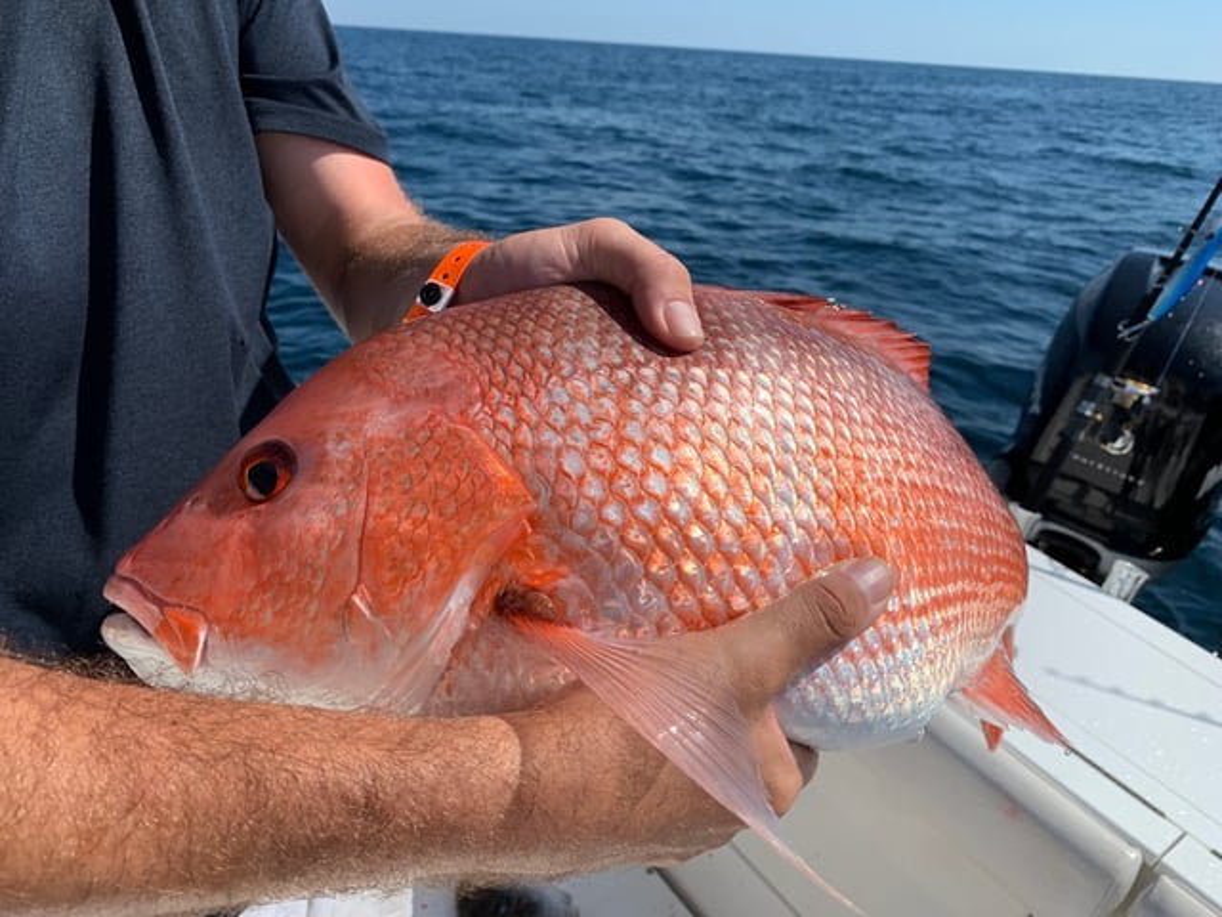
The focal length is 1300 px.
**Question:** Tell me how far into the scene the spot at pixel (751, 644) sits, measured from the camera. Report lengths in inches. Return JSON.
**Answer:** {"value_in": 23.5}

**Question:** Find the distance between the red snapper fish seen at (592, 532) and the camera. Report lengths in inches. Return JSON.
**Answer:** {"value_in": 24.0}

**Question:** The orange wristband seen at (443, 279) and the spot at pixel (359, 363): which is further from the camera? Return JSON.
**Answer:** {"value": "orange wristband seen at (443, 279)"}

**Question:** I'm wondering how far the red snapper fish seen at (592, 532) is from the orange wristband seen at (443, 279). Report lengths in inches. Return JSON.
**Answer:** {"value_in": 10.6}

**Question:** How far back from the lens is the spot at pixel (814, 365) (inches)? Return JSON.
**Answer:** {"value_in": 27.2}

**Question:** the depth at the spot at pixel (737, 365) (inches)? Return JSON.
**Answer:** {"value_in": 26.3}

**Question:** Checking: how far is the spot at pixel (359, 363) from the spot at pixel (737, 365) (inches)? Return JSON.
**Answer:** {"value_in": 7.5}

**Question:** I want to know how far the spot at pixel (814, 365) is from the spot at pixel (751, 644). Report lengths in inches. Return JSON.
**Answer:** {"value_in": 6.7}

